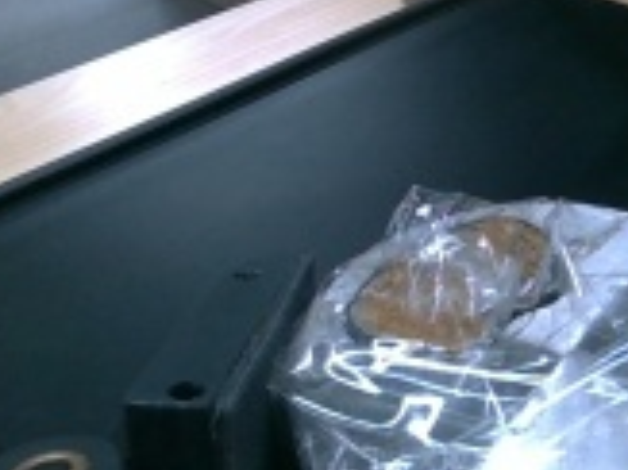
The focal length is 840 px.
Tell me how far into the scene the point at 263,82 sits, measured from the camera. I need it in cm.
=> 46.2cm
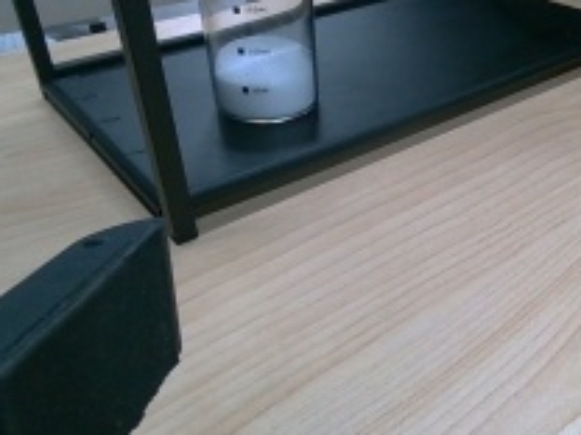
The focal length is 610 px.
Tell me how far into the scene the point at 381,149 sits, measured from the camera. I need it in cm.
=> 38.4cm
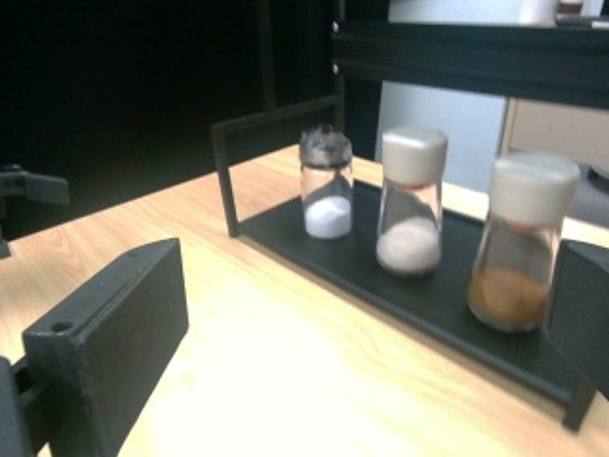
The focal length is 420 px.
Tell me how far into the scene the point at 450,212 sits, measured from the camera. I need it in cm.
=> 52.9cm
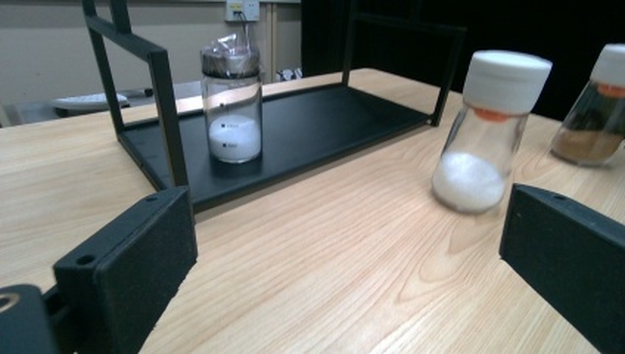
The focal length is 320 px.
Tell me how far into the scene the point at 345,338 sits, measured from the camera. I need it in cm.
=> 21.9cm
